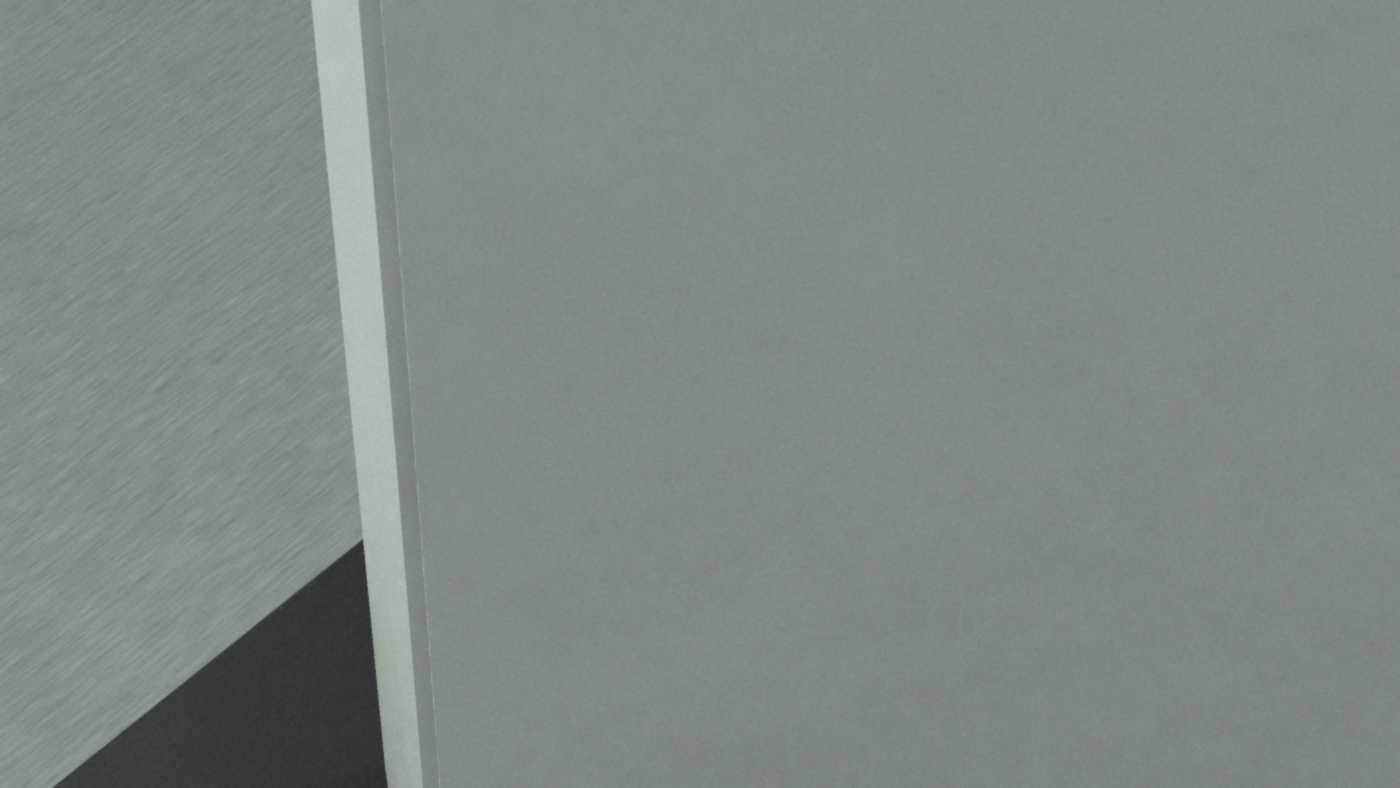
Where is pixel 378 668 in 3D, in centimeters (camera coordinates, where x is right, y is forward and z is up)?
(-11.2, 131.6, -9.6)

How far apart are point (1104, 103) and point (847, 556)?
0.158 m

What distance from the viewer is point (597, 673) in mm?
903

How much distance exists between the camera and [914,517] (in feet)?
2.864

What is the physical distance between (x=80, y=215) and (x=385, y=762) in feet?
4.580

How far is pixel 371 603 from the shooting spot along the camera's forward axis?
1.298m

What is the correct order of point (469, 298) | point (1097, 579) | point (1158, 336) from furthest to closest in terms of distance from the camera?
point (1097, 579) > point (1158, 336) > point (469, 298)

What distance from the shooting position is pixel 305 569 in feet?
8.370

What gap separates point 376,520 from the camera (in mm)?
1077

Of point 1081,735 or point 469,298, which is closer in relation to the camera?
point 469,298

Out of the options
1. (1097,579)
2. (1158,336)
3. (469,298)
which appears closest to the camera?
(469,298)

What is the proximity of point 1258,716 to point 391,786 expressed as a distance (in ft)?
1.494

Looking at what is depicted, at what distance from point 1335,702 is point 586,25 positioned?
34.6 cm

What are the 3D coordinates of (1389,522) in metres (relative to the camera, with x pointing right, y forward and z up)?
(0.166, 0.909, -0.031)

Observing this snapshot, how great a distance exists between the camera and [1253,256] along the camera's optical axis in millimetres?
815

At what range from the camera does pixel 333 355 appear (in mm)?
2661

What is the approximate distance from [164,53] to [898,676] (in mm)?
1983

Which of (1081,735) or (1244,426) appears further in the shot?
(1081,735)

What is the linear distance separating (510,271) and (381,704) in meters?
0.587

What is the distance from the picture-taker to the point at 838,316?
2.650ft

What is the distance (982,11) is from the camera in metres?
0.738

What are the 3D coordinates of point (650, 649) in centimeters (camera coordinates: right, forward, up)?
(-1.2, 89.9, -6.1)
